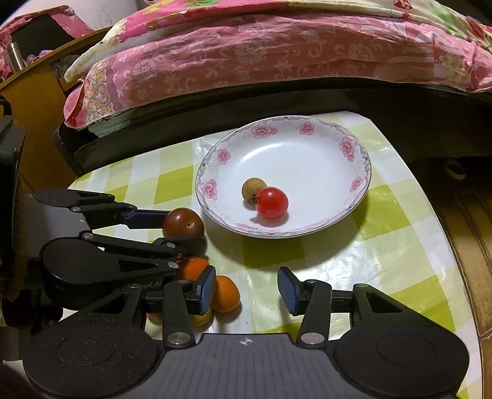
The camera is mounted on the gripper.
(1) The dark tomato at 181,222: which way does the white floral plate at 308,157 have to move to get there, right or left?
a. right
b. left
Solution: b.
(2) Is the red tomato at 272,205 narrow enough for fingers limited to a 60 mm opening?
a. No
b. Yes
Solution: b.
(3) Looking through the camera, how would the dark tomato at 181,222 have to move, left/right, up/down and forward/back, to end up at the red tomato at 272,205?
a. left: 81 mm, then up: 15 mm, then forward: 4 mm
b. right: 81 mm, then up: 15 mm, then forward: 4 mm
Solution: b.
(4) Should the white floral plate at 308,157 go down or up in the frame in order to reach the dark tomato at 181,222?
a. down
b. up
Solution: a.
